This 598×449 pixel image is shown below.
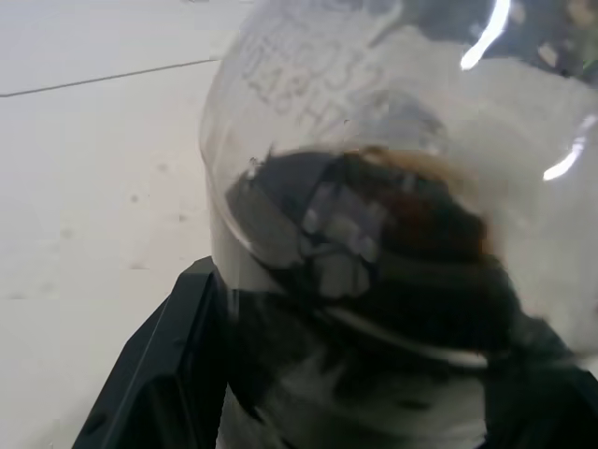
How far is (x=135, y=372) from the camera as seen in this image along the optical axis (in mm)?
61

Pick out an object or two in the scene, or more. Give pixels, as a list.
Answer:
- dark drink (392, 243)

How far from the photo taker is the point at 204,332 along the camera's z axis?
68 millimetres

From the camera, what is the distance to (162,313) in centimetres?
6.9

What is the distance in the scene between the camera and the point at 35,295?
0.448 ft

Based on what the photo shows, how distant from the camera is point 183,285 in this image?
0.07 m

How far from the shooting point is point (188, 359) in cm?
6.3
